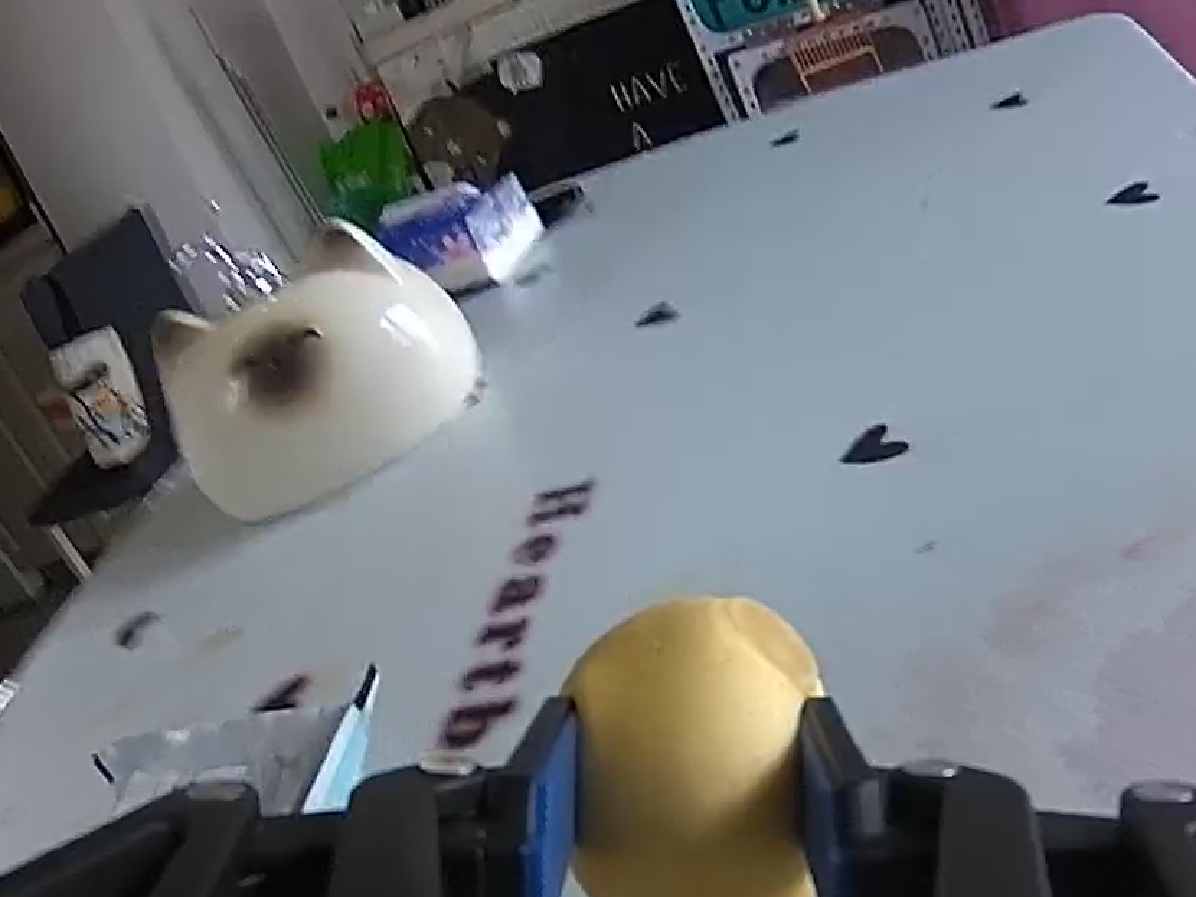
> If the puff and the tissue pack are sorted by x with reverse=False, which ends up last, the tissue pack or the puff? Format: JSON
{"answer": "the puff"}
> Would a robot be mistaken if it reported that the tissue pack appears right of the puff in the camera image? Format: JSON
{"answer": "yes"}
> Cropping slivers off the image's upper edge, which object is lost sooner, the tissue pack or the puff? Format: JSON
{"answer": "the tissue pack"}
